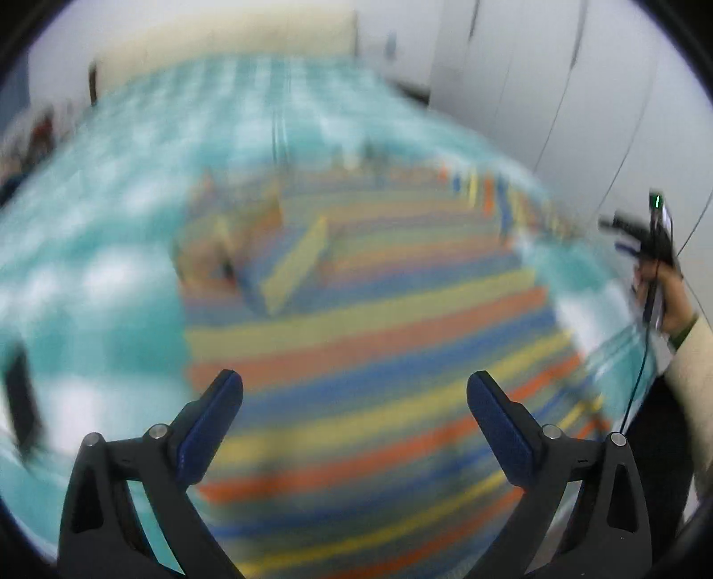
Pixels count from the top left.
Question: How far off is point x=272, y=442 from whoever took this picture?
1. 15.3cm 2. 26.5cm
Answer: 1.

Question: How far off is point x=492, y=138 from whoever took this picture?
1. 246.0cm 2. 122.7cm
Answer: 2.

Question: How far off is point x=279, y=262 from whoever took this picture?
1. 50.4cm 2. 25.2cm 3. 12.6cm 4. 100.7cm
Answer: 2.

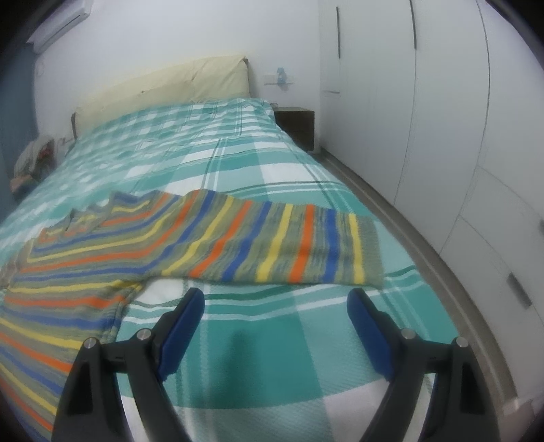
Question: How far off is point x=136, y=303 from whoever took this picture?
1. 54.3cm 2. 101.0cm 3. 29.2cm 4. 15.7cm
Answer: 4.

Question: How far off is point x=291, y=132 from whoever took this picture?
1. 438.0cm 2. 85.1cm 3. 146.9cm 4. 253.6cm
Answer: 3.

Question: How far off is point x=172, y=98 from whoever took this picture?
1. 59.8cm 2. 266.7cm 3. 126.3cm
Answer: 3.

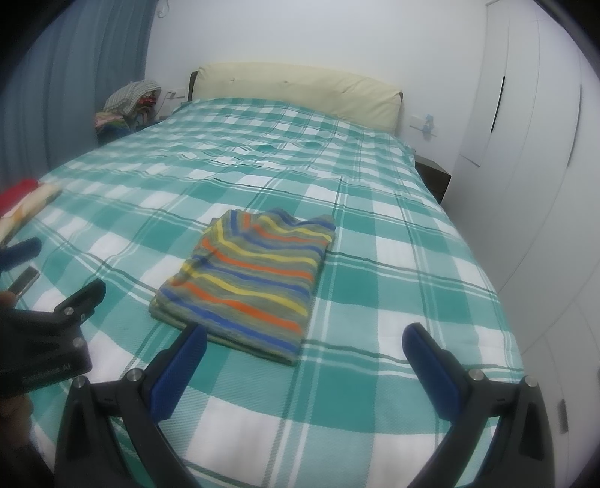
Question: How far off is point x=131, y=279 from whoever took this picture?
1. 27.2cm 2. 15.7cm
Answer: 1.

Question: How far off is point x=380, y=364 from whoever took this picture?
1. 34.1cm 2. 24.0cm
Answer: 2.

Question: How far off is point x=458, y=300 from whoever took this picture?
1. 46.6cm 2. 32.5cm
Answer: 2.

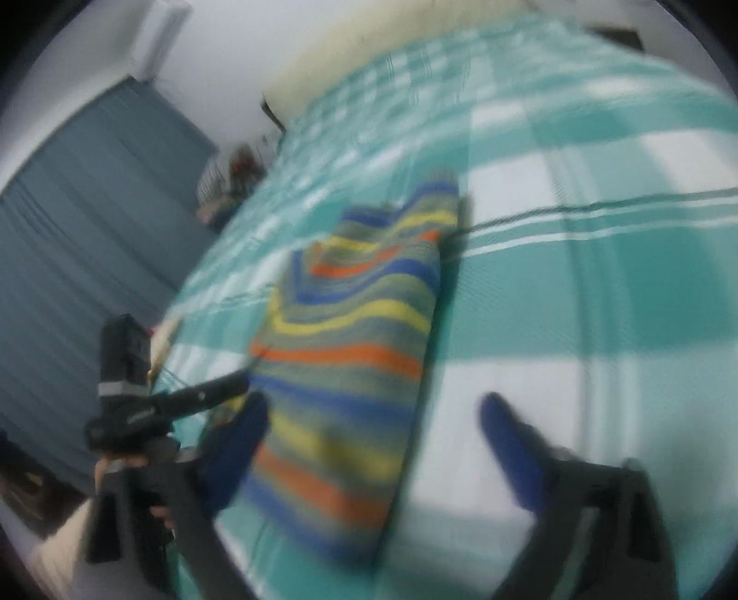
Question: How far off is point x=582, y=234 from whoever took this picture?
1. 12.1cm 2. 17.0cm
Answer: 1.

Question: How far off is point x=203, y=461 from whoever took this picture?
1. 3.8cm 2. 2.2cm 3. 6.5cm 4. 11.1cm
Answer: 3.

Question: How far off is point x=322, y=77 from whoever took this picture?
1. 38.7cm 2. 66.3cm 3. 113.7cm 4. 22.6cm
Answer: 3.

